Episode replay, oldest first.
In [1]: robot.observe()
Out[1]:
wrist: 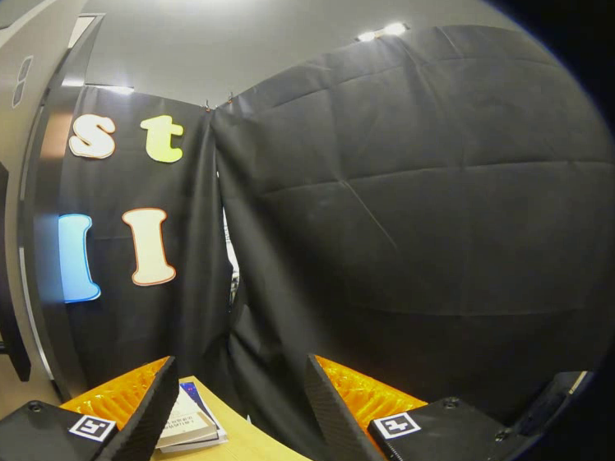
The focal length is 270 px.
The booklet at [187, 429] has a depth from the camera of 14.1 inches.
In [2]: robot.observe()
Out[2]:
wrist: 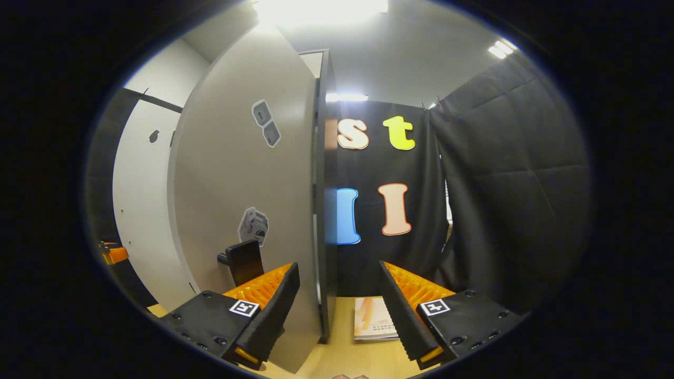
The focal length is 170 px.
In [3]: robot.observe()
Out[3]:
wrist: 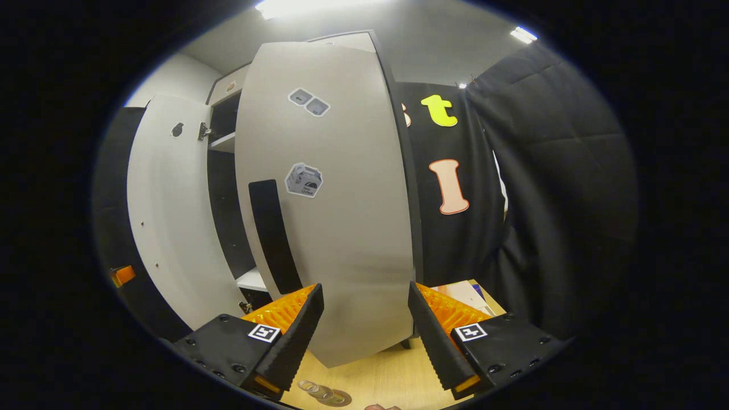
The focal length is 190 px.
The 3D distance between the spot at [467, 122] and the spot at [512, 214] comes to 26.0 inches.
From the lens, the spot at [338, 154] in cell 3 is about 10.3 inches away.
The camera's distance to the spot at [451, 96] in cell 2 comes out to 24.7 inches.
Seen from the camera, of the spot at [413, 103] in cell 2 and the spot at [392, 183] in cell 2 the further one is the spot at [413, 103] in cell 2.
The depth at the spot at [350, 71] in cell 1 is 25.3 inches.
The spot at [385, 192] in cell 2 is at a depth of 33.7 inches.
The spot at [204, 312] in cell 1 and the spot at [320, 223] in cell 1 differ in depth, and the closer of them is the spot at [320, 223] in cell 1.
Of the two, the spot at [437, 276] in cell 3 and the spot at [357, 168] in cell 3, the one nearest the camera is the spot at [357, 168] in cell 3.
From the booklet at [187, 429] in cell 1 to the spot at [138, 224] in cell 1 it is 29.6 inches.
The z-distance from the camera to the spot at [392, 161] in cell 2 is 34.6 inches.
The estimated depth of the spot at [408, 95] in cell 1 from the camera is 21.7 inches.
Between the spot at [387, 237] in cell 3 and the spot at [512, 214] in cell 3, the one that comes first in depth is the spot at [387, 237] in cell 3.
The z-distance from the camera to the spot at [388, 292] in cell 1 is 23.8 inches.
